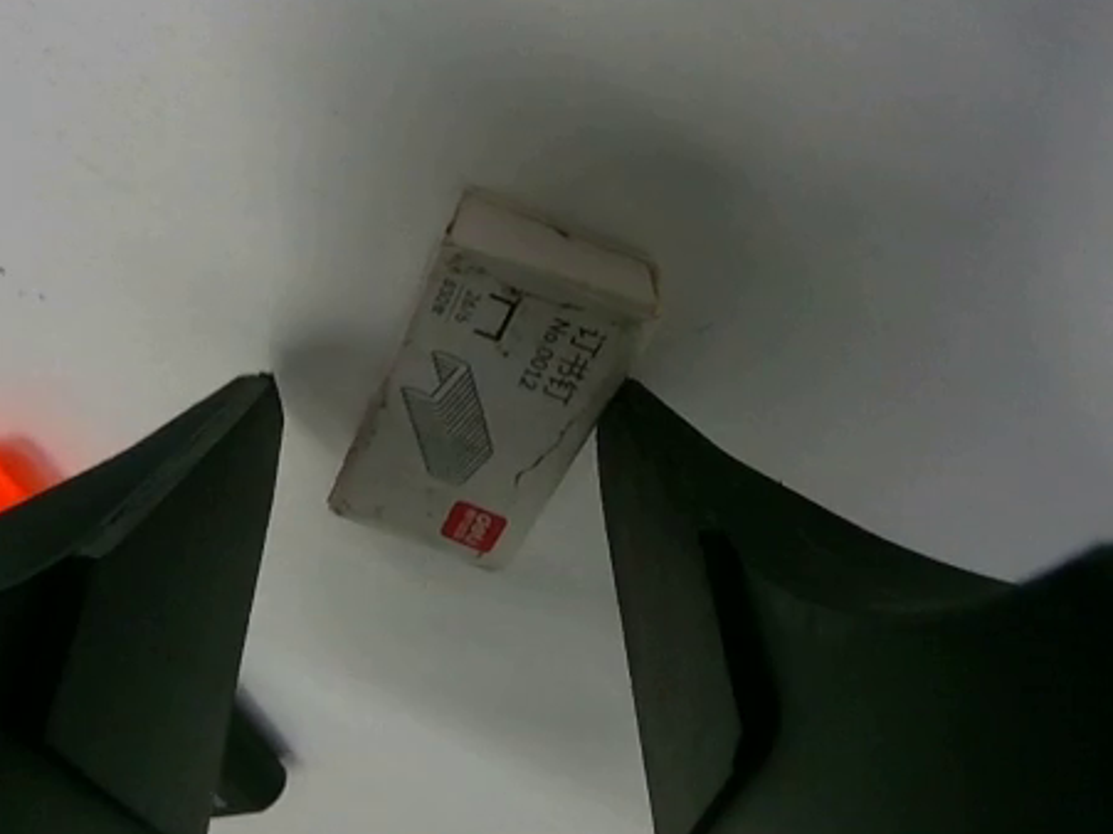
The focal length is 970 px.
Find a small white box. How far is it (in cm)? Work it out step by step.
Pixel: (497, 383)
Opposite edges: (400, 345), (590, 428)
Size in pixels = sqrt((590 - 400)**2 + (428 - 345)**2) = 207 px
True size ~ 2.9 cm
Distance from the camera = focal length * true size / size in pixels = 970 * 2.9 / 207 = 13.6 cm
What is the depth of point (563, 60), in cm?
12.0
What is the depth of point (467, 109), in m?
0.13
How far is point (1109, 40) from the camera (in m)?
0.11
